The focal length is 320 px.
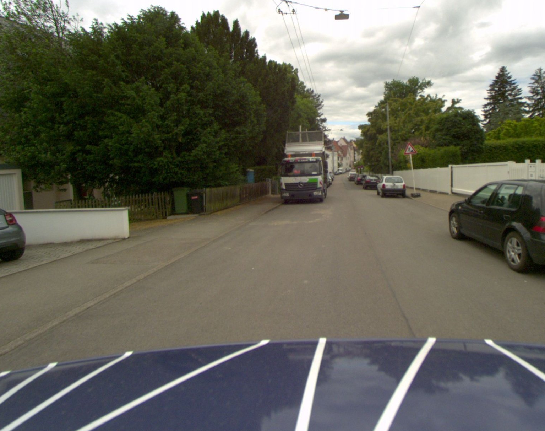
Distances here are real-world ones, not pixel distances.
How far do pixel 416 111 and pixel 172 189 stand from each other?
1335 inches

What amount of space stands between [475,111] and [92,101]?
2686cm

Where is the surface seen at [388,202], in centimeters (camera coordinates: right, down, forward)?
(624, -66, 1647)

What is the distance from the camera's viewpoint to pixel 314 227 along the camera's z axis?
404 inches

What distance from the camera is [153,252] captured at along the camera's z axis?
26.2ft

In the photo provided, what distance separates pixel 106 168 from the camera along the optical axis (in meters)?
12.8

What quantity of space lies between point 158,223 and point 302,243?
7.02 meters

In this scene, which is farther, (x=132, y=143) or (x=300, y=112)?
(x=300, y=112)

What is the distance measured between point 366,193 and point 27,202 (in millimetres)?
19197

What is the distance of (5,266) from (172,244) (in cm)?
301

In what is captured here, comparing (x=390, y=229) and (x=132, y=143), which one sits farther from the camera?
(x=132, y=143)

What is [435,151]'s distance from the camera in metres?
22.1

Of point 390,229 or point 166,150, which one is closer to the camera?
point 390,229

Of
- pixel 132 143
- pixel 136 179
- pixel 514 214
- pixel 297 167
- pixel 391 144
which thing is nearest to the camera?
pixel 514 214

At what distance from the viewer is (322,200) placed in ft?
58.9

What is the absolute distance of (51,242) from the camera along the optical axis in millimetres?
9298

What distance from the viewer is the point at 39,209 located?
58.5 ft

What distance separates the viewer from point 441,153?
19.9 m

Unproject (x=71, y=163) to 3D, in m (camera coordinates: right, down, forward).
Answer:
(-7.39, -2.03, 13.43)

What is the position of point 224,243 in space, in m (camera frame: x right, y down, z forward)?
(-1.10, 0.67, 8.55)

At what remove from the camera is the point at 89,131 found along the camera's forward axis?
12.1 meters

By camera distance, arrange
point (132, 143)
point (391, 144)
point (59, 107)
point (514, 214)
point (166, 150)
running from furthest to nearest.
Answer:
1. point (391, 144)
2. point (59, 107)
3. point (166, 150)
4. point (132, 143)
5. point (514, 214)

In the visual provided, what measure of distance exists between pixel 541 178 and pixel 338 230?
684cm
